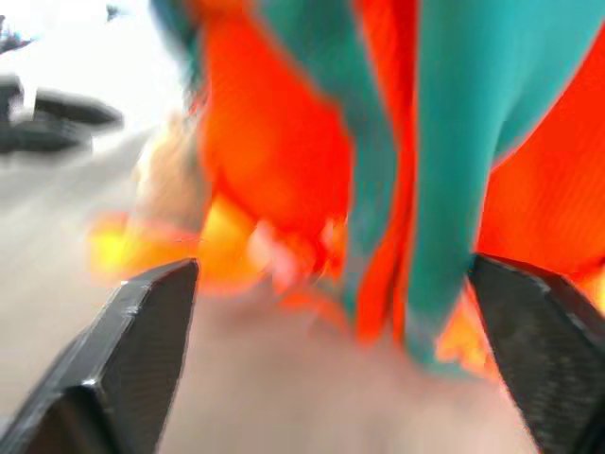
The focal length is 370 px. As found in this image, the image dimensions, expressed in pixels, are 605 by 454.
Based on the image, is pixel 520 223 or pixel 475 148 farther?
pixel 520 223

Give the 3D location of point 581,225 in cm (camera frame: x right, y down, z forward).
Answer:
(7.6, 0.0, 9.9)

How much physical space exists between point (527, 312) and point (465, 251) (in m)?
0.02

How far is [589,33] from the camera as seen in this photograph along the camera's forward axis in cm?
6.9

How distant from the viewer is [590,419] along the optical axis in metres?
0.06

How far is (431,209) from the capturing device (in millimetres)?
86

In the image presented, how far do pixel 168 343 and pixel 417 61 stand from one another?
0.08 metres

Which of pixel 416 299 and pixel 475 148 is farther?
pixel 416 299

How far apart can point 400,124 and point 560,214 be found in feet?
0.17

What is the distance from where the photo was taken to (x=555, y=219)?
0.326 ft

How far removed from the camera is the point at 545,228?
0.10 m

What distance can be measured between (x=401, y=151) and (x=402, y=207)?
1.6 cm

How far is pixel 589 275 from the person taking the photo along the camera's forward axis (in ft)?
0.34

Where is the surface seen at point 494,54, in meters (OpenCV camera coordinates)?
(0.034, -0.030, 0.064)

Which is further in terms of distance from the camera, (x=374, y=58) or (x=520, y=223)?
(x=520, y=223)

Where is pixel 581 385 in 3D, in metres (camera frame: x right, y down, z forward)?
(0.046, 0.026, 0.060)

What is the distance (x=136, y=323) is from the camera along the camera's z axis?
0.07m

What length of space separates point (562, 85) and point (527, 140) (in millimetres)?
17

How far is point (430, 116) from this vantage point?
0.07 meters

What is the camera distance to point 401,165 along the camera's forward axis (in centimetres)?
9.2

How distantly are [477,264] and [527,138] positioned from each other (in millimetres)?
31
